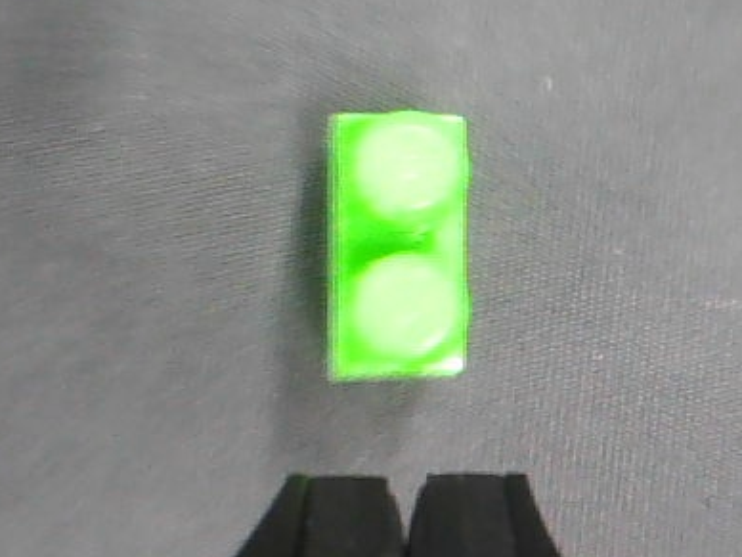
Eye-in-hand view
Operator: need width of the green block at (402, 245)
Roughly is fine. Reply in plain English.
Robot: That'd be about 3 centimeters.
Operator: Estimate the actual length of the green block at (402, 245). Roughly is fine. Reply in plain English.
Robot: It comes to about 6 centimeters.
